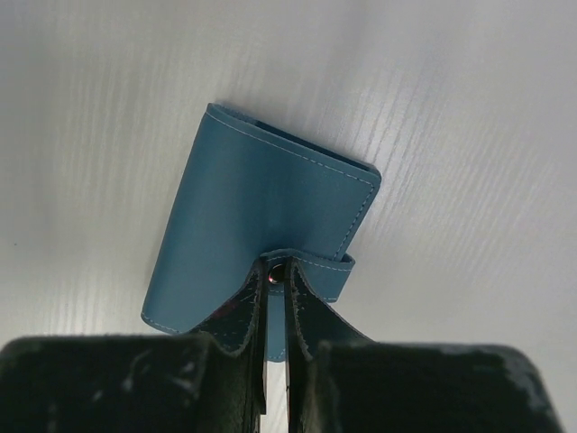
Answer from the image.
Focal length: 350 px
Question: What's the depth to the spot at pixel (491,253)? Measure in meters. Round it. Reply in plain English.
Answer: The estimated depth of the spot at pixel (491,253) from the camera is 0.17 metres.

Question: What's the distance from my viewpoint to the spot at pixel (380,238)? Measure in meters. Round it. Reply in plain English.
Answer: The camera depth at the spot at pixel (380,238) is 0.17 metres.

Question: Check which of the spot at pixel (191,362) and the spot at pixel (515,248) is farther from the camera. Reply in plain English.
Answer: Measured from the camera, the farther of the spot at pixel (191,362) and the spot at pixel (515,248) is the spot at pixel (515,248).

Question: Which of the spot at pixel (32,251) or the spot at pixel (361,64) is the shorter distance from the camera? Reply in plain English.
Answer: Comparing the spot at pixel (32,251) and the spot at pixel (361,64), the smaller distance from the camera belongs to the spot at pixel (361,64).

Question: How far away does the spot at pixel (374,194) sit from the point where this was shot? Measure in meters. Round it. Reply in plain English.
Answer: Measured from the camera, the spot at pixel (374,194) is 0.15 metres away.

